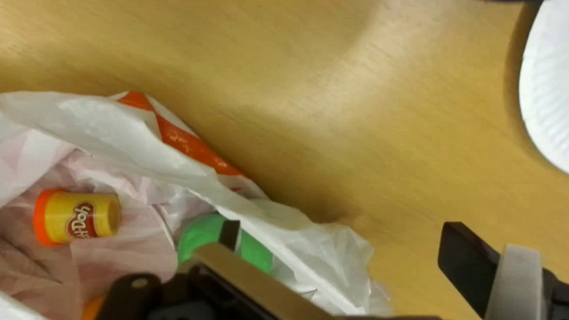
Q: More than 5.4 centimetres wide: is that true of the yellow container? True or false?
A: False.
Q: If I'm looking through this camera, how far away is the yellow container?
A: Approximately 31.4 centimetres.
